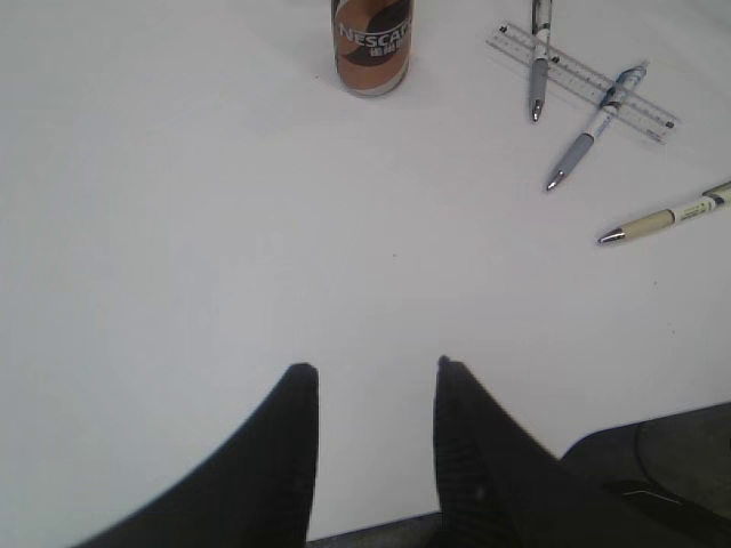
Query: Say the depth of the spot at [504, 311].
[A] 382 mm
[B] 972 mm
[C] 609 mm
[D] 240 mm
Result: A
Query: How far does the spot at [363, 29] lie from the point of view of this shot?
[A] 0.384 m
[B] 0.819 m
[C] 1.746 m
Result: A
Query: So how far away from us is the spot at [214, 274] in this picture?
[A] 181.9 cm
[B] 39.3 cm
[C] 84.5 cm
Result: B
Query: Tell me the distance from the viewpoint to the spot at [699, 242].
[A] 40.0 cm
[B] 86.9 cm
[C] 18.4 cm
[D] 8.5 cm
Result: A
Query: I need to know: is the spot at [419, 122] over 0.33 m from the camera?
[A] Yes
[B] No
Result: A
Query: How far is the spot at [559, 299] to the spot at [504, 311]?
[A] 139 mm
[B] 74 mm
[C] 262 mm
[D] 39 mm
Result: D
